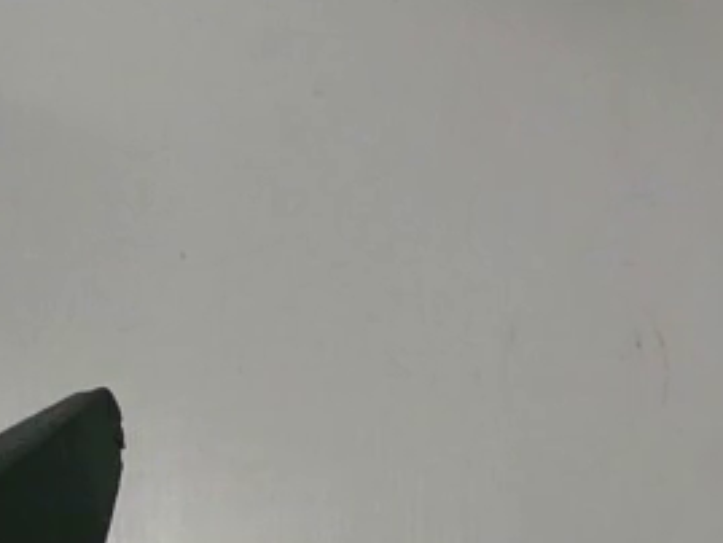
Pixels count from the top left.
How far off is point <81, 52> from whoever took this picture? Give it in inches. 12.8
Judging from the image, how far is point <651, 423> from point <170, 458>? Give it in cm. 22.7
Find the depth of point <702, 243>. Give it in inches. 19.6
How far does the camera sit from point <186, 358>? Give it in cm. 32.7
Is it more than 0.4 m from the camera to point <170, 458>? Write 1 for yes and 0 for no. 0
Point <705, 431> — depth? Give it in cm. 47.2
